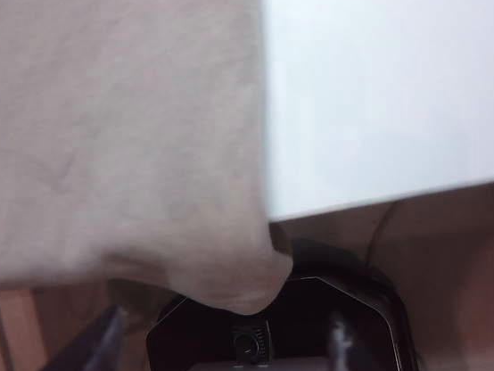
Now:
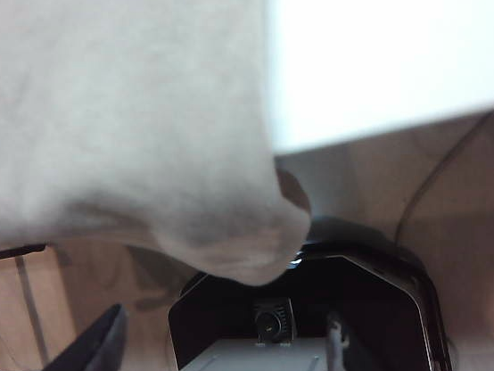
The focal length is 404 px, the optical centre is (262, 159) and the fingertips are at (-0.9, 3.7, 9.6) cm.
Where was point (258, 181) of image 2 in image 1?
[256, 241]
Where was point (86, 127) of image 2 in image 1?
[124, 200]
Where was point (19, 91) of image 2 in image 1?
[64, 167]
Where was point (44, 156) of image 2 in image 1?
[85, 219]
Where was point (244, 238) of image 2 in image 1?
[242, 279]
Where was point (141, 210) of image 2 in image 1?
[164, 261]
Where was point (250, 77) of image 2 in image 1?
[254, 171]
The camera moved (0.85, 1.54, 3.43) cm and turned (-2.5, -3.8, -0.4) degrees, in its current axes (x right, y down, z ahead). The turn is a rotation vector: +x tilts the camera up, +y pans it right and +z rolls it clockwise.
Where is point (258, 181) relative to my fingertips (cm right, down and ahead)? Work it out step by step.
In image 1: (256, 241)
Lens distortion: small
Without the rotation = (256, 241) rotated by (2.5, 3.8, 0.4) degrees = (282, 223)
Disparity in y = 223 − 181 = 42 px
Pixels from centre = 223 − 159 = 64 px
Depth = (focal length × move down − pixels from centre × move ahead) / disparity = (404 × 1.54 − 64 × 3.43) / 42 = (622.16 − 219.52) / 42 = 402.64 / 42 = 9.6 cm
Right of the camera = (x − centre x) × depth / focal length = (258 − 262) × 9.6 / 404 = -0.1 cm
Down from the camera = (y − centre y) × depth / focal length = (181 − 159) × 9.6 / 404 = 0.5 cm
Offset = (right, down, depth) − fingertips = (-0.1, 0.5, 9.6) − (-0.9, 3.7, 9.6) = (0.8, -3.2, 0.0) cm
Would closing now pinch that exact spot? no
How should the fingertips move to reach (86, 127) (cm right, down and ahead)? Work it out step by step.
In image 1: (124, 200)
Lens distortion: small
Without the rotation = (124, 200) rotated by (2.5, 3.8, 0.4) degrees = (153, 181)
Disparity in x = 153 − 86 = 67 px
Pixels from centre = 153 − 262 = -109 px
Depth = (focal length × move right − pixels from centre × move ahead) / disparity = (404 × 0.85 − (-109) × 3.43) / 67 = (343.4 − (-373.87)) / 67 = 717.27 / 67 = 10.7 cm
Right of the camera = (x − centre x) × depth / focal length = (86 − 262) × 10.7 / 404 = -4.7 cm
Down from the camera = (y − centre y) × depth / focal length = (127 − 159) × 10.7 / 404 = -0.8 cm
Offset = (right, down, depth) − fingertips = (-4.7, -0.8, 10.7) − (-0.9, 3.7, 9.6) = (-3.8, -4.5, 1.1) cm
Would closing now pinch that exact spot? no
